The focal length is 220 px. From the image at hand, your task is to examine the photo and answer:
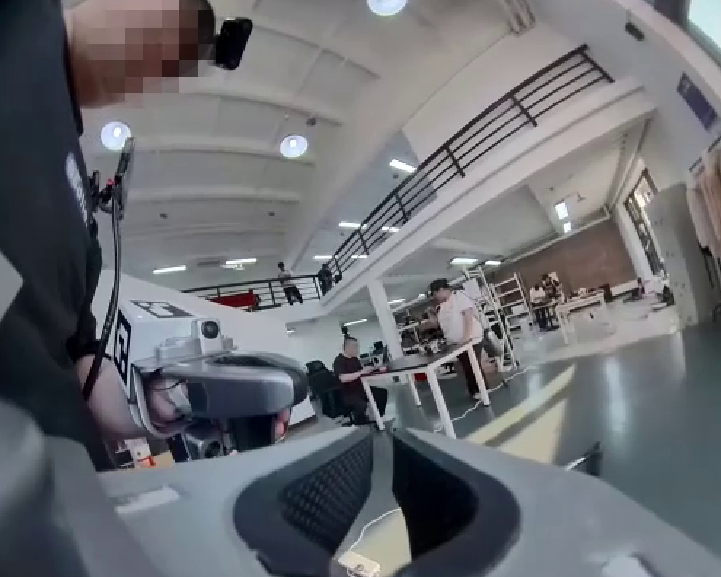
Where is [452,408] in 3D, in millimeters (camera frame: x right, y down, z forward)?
(1066, 1403, 2212)

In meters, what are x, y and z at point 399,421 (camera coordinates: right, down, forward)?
(0.477, 1.686, 2.457)

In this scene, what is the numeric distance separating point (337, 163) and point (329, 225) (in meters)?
2.371

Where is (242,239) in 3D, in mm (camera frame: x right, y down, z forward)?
(-3954, -1686, 7091)

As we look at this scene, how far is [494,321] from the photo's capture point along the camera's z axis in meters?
3.222

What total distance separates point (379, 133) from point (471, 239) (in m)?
3.020

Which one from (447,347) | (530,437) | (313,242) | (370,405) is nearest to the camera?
(530,437)

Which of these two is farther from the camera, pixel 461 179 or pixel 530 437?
pixel 461 179

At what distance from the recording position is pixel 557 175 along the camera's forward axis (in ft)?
8.663

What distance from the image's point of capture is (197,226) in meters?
5.809

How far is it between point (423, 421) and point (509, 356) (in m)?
2.224

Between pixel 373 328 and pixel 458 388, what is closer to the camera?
pixel 458 388

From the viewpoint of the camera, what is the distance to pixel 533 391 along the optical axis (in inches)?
68.33

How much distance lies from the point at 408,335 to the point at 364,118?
15.708ft

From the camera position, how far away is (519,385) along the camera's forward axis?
80.63 inches

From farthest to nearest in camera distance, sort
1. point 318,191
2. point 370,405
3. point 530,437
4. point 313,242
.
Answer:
1. point 313,242
2. point 318,191
3. point 370,405
4. point 530,437

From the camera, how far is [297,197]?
654.8 cm

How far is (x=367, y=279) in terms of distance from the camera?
479.6 centimetres

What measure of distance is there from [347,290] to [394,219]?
2.009 meters

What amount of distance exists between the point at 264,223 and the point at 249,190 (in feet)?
4.504

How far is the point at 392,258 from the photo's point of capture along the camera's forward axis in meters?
4.153

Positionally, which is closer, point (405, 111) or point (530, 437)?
point (530, 437)

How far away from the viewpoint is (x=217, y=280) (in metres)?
7.865
